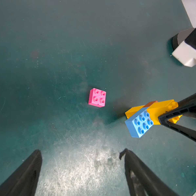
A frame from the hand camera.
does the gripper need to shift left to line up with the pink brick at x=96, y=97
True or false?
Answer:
false
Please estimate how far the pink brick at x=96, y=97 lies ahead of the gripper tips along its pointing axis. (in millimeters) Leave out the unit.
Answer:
142
